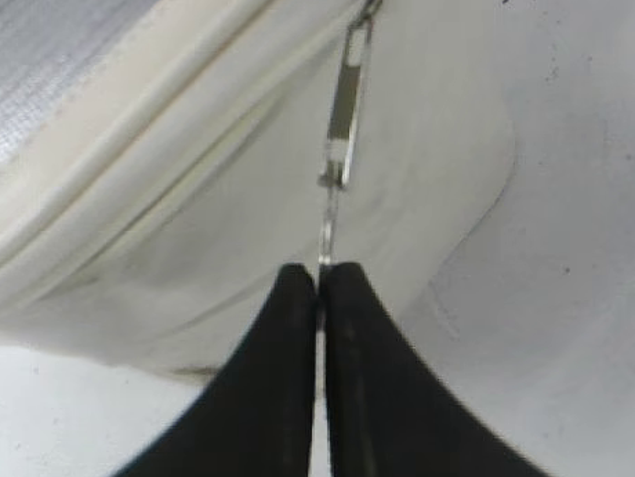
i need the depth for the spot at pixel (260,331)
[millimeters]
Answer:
96 millimeters
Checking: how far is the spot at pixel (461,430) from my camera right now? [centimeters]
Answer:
7.4 centimeters
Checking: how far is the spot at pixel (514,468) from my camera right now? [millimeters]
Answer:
67 millimeters
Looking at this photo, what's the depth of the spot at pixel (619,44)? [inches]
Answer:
8.9 inches
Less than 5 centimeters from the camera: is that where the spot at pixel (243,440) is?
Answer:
no
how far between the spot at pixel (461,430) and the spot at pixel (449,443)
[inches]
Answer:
0.1 inches
